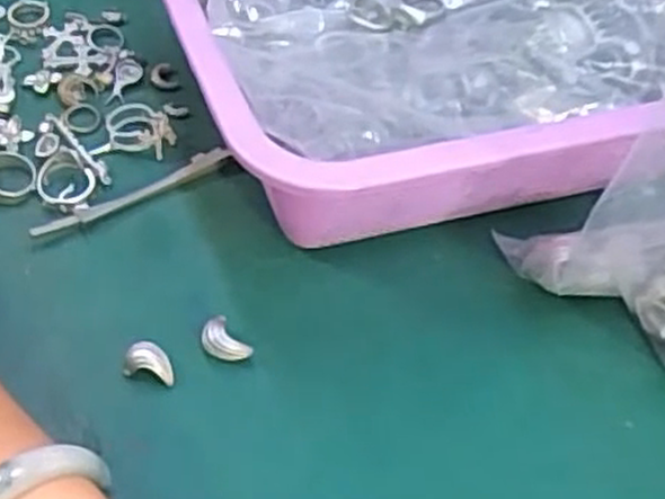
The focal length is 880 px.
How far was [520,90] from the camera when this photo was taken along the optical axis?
0.400m

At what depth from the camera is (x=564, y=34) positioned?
0.417 meters

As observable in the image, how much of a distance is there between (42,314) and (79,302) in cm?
1.6

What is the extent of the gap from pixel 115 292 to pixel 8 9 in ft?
0.620

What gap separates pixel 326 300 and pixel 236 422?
66 millimetres

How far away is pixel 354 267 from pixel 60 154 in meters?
0.141

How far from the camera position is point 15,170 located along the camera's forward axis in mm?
377

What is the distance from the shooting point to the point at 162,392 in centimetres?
33.3

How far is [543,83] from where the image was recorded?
402 mm

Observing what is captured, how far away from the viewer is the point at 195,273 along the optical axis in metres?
0.365

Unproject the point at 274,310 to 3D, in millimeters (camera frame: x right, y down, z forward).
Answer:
(-24, 24, 358)

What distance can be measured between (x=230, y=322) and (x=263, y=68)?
0.365ft

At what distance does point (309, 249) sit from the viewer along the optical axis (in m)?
0.376

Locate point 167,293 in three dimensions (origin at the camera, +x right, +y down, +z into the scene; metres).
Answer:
(-0.068, 0.018, 0.355)

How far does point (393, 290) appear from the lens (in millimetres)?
376

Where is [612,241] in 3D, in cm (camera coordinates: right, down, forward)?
(10.5, -0.5, 36.4)

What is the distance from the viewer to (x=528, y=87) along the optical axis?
401 millimetres
